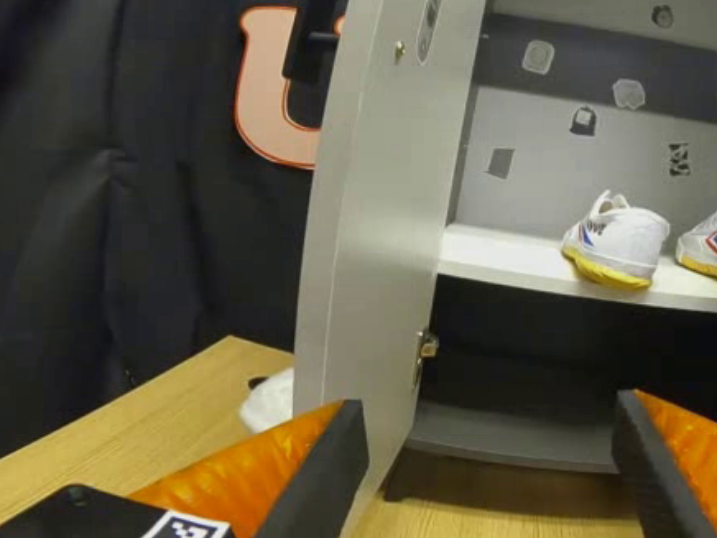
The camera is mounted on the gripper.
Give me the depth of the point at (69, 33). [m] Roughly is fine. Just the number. 0.74
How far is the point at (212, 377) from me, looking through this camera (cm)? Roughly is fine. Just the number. 85
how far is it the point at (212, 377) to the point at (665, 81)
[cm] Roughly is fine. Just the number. 87
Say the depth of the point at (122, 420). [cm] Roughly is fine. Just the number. 65
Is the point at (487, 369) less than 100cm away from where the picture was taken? Yes
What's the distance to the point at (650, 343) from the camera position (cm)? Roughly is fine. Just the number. 67
